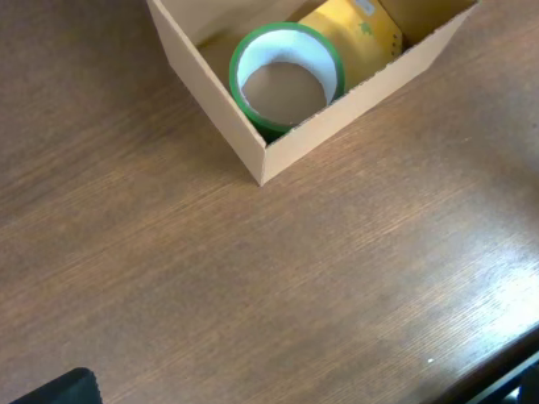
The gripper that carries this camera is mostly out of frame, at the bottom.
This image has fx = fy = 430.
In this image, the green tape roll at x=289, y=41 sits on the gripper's left.
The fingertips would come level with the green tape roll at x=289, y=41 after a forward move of 12 in.
